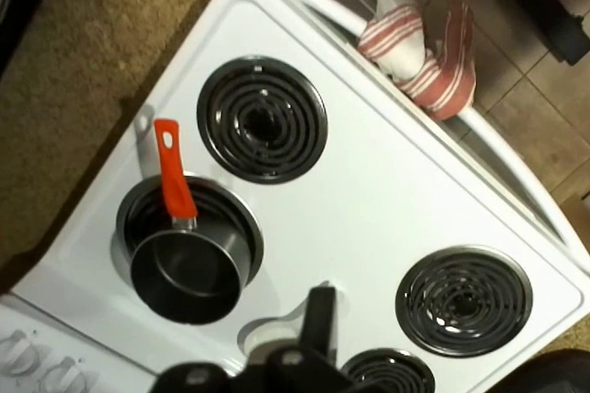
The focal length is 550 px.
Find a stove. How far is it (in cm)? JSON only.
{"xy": [376, 215], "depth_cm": 86.3}
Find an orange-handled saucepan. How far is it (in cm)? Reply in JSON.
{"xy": [190, 262], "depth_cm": 89.2}
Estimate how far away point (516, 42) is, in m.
1.570
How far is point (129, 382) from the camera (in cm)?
83.8
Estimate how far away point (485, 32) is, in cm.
155.6
